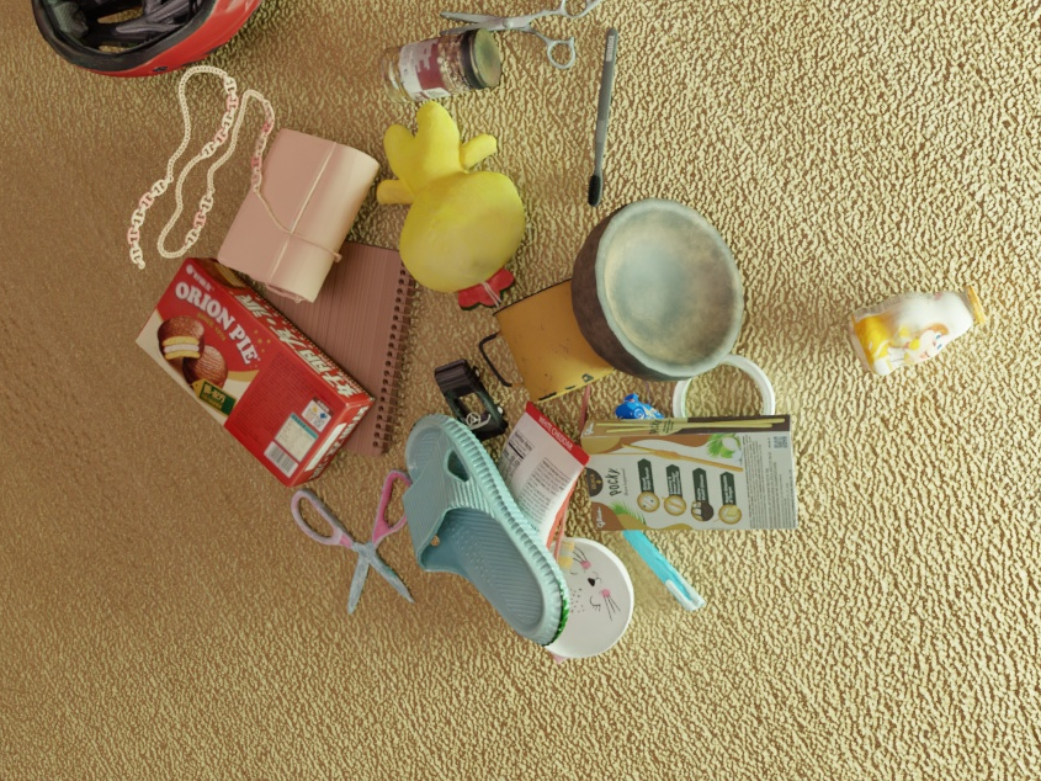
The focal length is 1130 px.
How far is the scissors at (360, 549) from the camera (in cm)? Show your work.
Edges: (401, 470), (401, 596)
True size parallel to the image plane ≈ 13.2 cm
Apparent size = 596 - 470 = 126 px
Depth = focal length · true size / apparent size = 1130 · 13.2 / 126 = 118.4 cm
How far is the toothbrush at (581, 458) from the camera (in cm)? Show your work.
Edges: (588, 386), (560, 567)
True size parallel to the image plane ≈ 17.3 cm
Apparent size = √((588 - 560)² + (567 - 386)²) = 183 px
Depth = focal length · true size / apparent size = 1130 · 17.3 / 183 = 106.8 cm
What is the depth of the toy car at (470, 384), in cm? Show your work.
Edges: (446, 364), (494, 437)
True size parallel to the image plane ≈ 8.6 cm
Apparent size = √((494 - 446)² + (437 - 364)²) = 87 px
Depth = focal length · true size / apparent size = 1130 · 8.6 / 87 = 111.7 cm
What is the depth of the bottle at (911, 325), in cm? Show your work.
Edges: (854, 351), (979, 299)
True size parallel to the image plane ≈ 11.5 cm
Apparent size = √((979 - 854)² + (351 - 299)²) = 135 px
Depth = focal length · true size / apparent size = 1130 · 11.5 / 135 = 96.3 cm
